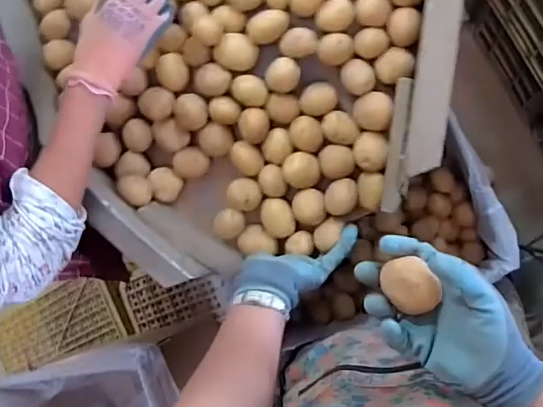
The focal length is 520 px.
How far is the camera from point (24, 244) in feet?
1.671

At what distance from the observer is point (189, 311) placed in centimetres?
128.7

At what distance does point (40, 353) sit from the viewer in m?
1.399

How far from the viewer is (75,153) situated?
543 mm

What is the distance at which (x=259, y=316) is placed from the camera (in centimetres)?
53.5

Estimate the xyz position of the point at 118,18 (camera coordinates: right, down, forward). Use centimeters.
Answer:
(-17.6, -19.9, 53.2)

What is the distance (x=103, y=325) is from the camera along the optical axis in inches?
52.56

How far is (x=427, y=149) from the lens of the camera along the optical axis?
54.5 cm

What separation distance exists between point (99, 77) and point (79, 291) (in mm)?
976

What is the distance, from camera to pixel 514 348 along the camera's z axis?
387mm

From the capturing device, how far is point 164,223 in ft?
2.191

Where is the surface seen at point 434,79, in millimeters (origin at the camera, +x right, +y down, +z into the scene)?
(172, -134, 527)

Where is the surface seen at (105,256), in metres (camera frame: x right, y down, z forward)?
(-0.265, 0.083, 0.791)
